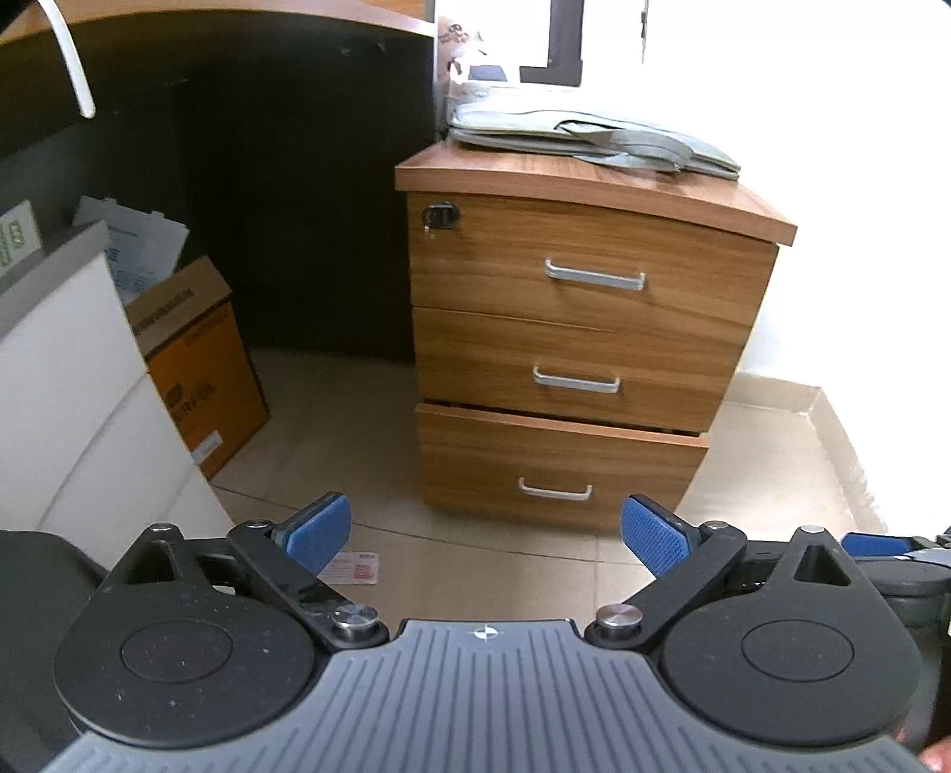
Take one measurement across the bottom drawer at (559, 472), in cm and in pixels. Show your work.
Actual size ≈ 39.5 cm
Opposite edges: (421, 456), (686, 487)
Size in the image = sqrt((686 - 421)^2 + (487 - 456)^2) = 267 px
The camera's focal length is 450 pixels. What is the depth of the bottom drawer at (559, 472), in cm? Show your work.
Depth = focal length * actual size / size in the image = 450 * 39.5 / 267 = 66.6 cm
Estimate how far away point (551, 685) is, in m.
0.049
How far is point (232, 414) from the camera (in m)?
0.803
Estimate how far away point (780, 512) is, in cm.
78.5
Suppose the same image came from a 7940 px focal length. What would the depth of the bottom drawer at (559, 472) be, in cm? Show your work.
Depth = focal length * actual size / size in the image = 7940 * 39.5 / 267 = 1174.6 cm
